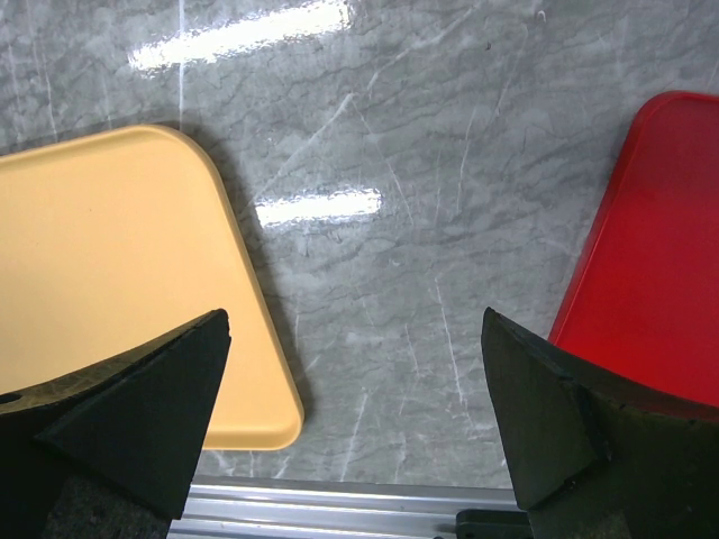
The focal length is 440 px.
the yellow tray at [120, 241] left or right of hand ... left
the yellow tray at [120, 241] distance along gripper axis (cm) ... 9.6
